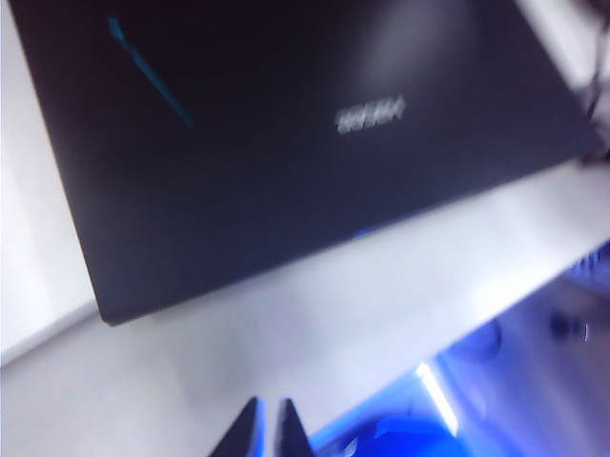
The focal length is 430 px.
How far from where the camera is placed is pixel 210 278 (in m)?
0.225

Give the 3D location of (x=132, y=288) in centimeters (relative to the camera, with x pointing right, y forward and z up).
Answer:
(-8.9, 21.5, -2.9)

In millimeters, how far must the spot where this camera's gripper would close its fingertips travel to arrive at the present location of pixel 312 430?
206

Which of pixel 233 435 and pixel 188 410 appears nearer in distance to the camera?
pixel 233 435

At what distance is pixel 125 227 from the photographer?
226 millimetres

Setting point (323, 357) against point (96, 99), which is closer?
point (96, 99)

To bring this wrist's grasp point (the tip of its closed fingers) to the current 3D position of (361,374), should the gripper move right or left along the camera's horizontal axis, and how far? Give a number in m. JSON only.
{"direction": "right", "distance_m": 0.043}

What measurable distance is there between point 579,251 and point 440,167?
0.641 feet

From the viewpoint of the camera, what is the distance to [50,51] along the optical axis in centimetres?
25.0

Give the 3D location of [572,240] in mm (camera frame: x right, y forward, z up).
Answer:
(231, 388, -10)

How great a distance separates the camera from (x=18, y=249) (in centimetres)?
22.6

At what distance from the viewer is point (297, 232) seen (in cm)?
24.6

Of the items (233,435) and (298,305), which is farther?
(298,305)

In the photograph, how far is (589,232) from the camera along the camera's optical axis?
1.299 feet

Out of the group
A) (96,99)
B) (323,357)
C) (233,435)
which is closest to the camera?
(233,435)

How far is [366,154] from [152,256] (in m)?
0.141

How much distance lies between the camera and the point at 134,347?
0.271m

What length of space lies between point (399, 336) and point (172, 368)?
6.21 inches

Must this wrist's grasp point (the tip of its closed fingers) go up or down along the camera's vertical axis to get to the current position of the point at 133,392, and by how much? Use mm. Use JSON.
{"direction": "down", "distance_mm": 61}

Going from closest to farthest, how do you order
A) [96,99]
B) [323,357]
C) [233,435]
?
[233,435], [96,99], [323,357]

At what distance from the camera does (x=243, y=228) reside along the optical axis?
241mm

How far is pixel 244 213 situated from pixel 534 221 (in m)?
0.272

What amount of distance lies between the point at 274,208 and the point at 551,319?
134.0 centimetres

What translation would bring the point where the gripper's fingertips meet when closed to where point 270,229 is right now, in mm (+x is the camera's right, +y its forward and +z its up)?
(-15, 148, 38)

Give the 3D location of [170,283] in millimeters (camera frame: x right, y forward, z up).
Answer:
(-72, 220, -27)

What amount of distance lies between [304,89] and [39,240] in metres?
0.177

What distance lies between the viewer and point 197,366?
10.86 inches
